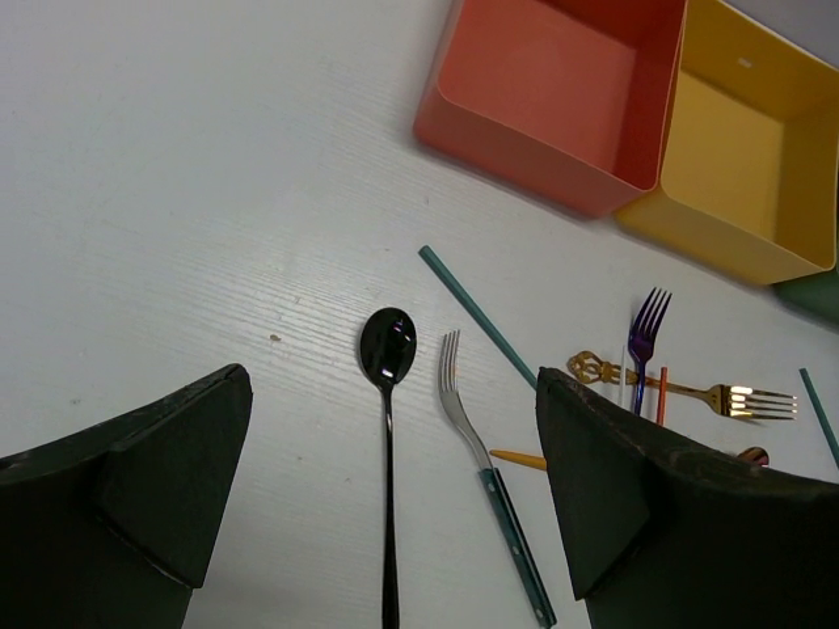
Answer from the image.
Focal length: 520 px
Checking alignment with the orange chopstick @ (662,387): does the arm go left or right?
right
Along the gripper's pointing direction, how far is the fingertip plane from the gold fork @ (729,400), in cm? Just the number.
14.2
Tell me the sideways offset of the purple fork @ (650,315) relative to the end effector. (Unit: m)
0.206 right
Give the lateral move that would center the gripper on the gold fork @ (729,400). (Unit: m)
0.277 right
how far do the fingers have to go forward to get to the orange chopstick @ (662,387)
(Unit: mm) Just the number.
142
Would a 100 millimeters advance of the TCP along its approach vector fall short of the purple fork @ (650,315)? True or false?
true
